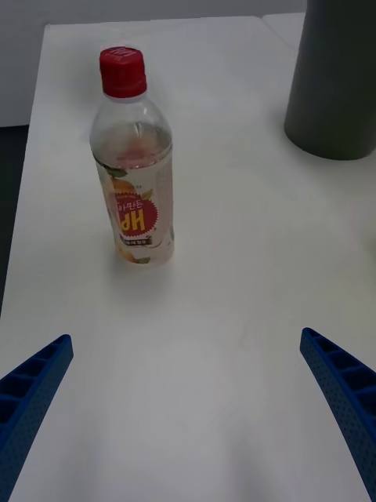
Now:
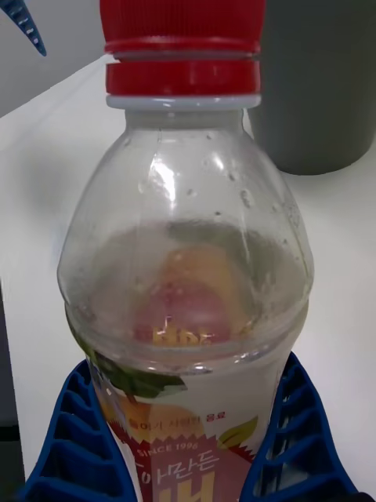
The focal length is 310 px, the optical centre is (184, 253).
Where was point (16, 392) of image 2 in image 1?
[22, 208]
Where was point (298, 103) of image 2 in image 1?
[339, 81]
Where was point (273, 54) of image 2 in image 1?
[341, 30]
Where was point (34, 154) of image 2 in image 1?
[93, 60]
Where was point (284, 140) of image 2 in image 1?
[314, 113]
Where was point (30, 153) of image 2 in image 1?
[90, 58]
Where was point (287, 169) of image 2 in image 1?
[304, 143]
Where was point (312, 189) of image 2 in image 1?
[317, 163]
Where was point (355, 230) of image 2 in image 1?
[340, 197]
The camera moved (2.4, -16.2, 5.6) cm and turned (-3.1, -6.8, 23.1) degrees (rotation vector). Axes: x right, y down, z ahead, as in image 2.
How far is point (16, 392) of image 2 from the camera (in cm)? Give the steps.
In image 1: (22, 208)
Lens distortion: small
Without the rotation = (22, 208) rotated by (3.1, 6.8, -23.1) degrees = (57, 251)
Parallax in y = 251 - 392 = -141 px
Pixels from centre = 251 - 253 = -2 px
Depth = (focal length * move down - pixels from centre * move ahead) / parallax = (310 * (-16.2) - (-2) * 5.6) / (-141) = (-5022 - (-11.2)) / (-141) = -5010.8 / (-141) = 35.5 cm
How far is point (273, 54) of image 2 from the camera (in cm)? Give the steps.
In image 1: (341, 30)
Lens distortion: small
Without the rotation = (341, 30) rotated by (3.1, 6.8, -23.1) degrees = (281, -66)
Parallax in y = -66 - 54 = -120 px
Pixels from centre = -66 - 253 = -319 px
Depth = (focal length * move down - pixels from centre * move ahead) / parallax = (310 * (-16.2) - (-319) * 5.6) / (-120) = (-5022 - (-1786.4)) / (-120) = -3235.6 / (-120) = 27.0 cm
